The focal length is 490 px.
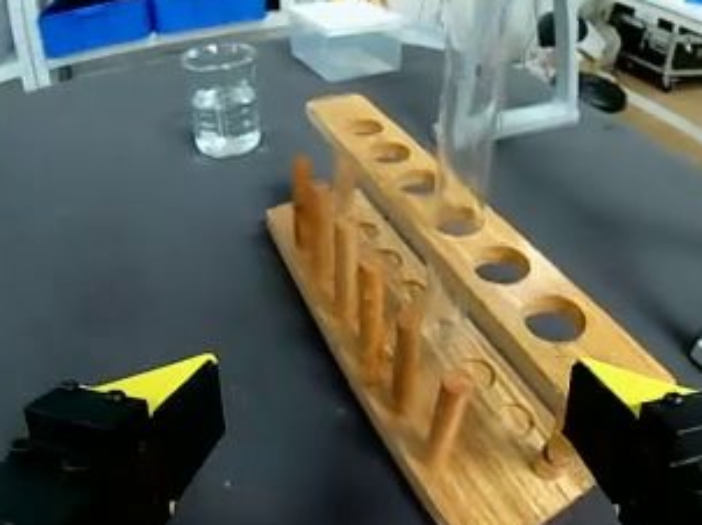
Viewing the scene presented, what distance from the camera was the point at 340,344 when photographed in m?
0.24

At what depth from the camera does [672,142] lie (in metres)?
2.06

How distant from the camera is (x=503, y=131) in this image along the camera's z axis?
0.42m

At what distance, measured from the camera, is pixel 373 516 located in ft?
0.61

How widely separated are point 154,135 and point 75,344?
0.26 m

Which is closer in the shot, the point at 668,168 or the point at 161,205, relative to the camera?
the point at 161,205

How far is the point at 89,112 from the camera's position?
1.610 ft

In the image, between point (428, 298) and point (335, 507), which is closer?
point (335, 507)

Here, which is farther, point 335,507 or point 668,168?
point 668,168

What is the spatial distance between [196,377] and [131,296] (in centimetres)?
20.1

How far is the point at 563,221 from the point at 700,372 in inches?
5.95

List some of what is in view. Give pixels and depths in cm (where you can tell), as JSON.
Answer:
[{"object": "clear glass test tube", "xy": [463, 45]}, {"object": "brown wooden rack", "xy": [459, 521], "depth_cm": 16.8}]

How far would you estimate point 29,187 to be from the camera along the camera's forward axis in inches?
14.69

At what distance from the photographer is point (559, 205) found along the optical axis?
34.4cm

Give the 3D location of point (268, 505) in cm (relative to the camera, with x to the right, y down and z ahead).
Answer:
(-3.6, 10.4, 18.9)

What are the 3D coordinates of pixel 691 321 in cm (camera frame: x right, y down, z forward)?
(20.6, 4.4, 24.8)

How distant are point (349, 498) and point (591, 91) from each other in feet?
5.95

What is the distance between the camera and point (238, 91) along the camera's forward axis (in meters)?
0.37
